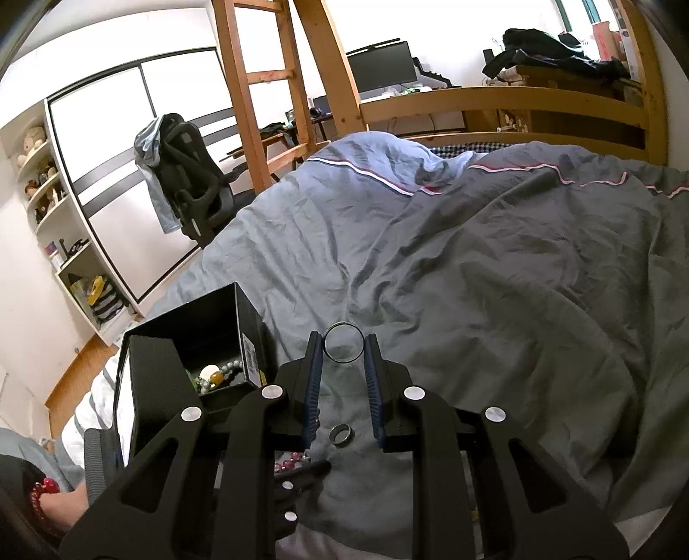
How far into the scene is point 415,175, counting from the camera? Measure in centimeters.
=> 48.0 centimeters.
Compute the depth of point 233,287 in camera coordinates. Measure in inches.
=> 10.0 inches.
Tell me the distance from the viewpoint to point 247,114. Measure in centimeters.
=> 54.4 centimeters.
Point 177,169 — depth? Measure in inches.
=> 44.7 inches.
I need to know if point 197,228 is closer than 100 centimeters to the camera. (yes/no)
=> No.
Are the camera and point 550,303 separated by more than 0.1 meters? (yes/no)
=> Yes.
